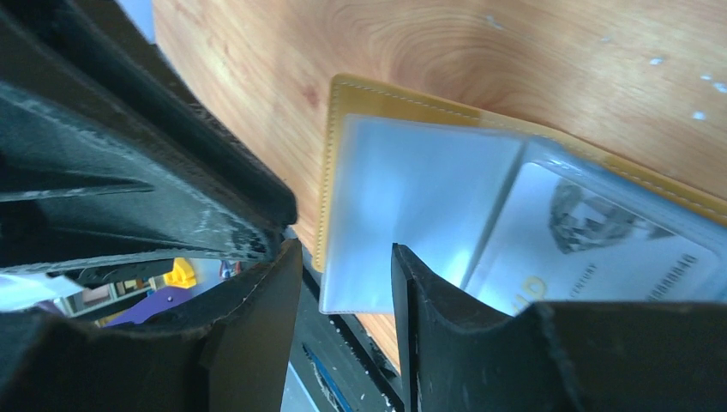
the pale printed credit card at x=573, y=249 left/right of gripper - right
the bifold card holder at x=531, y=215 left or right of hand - right
